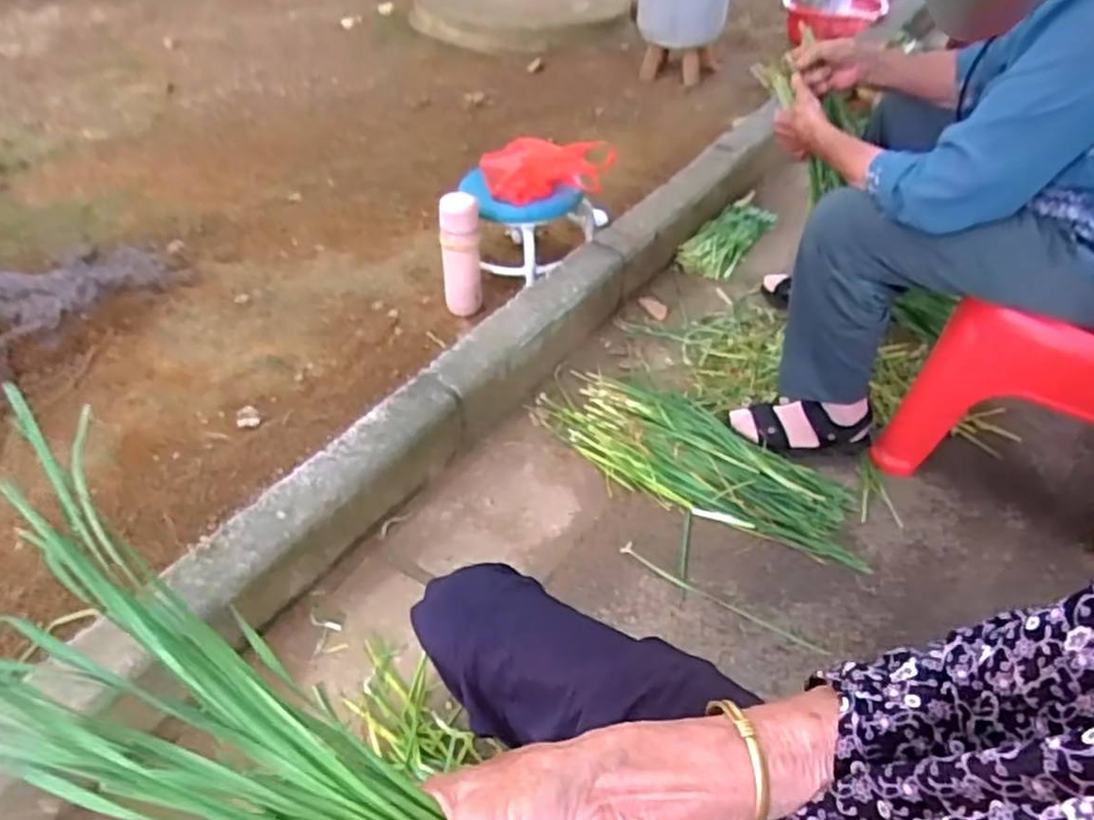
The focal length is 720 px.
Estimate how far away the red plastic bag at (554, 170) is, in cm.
143.6
